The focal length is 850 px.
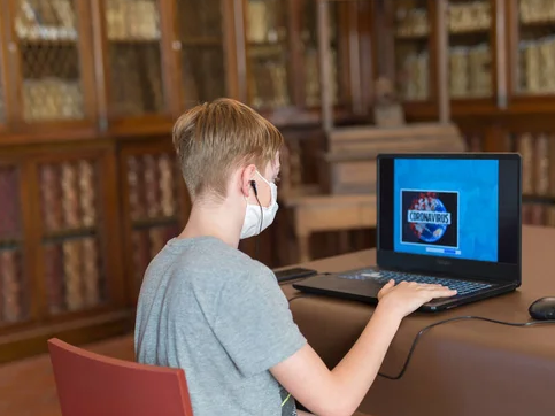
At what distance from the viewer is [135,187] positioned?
180 inches

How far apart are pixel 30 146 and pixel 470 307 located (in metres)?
3.00

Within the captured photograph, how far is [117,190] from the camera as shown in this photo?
14.6ft

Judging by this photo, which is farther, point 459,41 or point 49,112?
point 459,41

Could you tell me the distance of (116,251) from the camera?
445 cm

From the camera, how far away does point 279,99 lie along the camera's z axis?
5.06 meters

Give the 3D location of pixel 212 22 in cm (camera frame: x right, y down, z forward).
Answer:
(-36, -103, 471)

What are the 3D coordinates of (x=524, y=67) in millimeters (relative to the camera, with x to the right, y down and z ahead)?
(1380, -786, 4722)

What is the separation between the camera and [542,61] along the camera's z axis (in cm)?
462

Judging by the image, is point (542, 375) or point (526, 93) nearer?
point (542, 375)

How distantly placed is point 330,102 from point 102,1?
4.45 feet

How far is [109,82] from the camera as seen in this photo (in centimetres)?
434

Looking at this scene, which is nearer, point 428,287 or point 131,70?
point 428,287

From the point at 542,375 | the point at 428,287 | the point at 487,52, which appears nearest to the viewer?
the point at 542,375

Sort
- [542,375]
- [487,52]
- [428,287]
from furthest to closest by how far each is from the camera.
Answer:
[487,52]
[428,287]
[542,375]

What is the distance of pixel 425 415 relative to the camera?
1.49 metres

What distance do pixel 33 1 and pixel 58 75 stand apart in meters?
0.36

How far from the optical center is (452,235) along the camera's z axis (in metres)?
1.79

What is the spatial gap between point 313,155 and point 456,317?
12.2ft

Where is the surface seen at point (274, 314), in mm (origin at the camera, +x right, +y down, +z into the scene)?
(-5, 165, 1315)

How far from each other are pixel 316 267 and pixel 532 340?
80cm

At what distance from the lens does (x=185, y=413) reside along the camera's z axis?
1.15 meters

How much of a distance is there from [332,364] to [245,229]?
0.35 m
